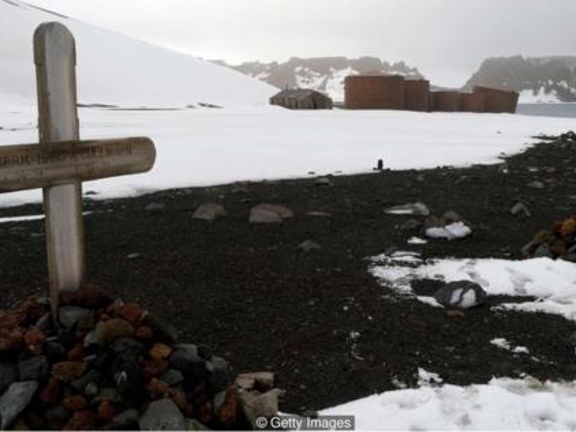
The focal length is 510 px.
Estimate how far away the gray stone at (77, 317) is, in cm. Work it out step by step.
Opposite edges: (58, 314), (92, 314)
Real span ≈ 23.7 cm
Span in the image = 92 − 58 = 34 px
Depth = focal length × real span / span in the image = 510 × 23.7 / 34 = 355.5 cm
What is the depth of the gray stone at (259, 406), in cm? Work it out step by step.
Opposite edges: (239, 394), (279, 394)
Real span ≈ 26.7 cm
Span in the image = 279 − 239 = 40 px
Depth = focal length × real span / span in the image = 510 × 26.7 / 40 = 340.4 cm
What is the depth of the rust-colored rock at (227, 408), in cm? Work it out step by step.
Opposite edges: (230, 387), (225, 428)
Real span ≈ 26.1 cm
Span in the image = √((230 − 225)² + (428 − 387)²) = 41 px
Depth = focal length × real span / span in the image = 510 × 26.1 / 41 = 324.7 cm
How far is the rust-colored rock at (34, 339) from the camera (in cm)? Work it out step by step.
Opposite edges: (34, 327), (34, 354)
Real span ≈ 18.1 cm
Span in the image = 354 − 327 = 27 px
Depth = focal length × real span / span in the image = 510 × 18.1 / 27 = 341.9 cm
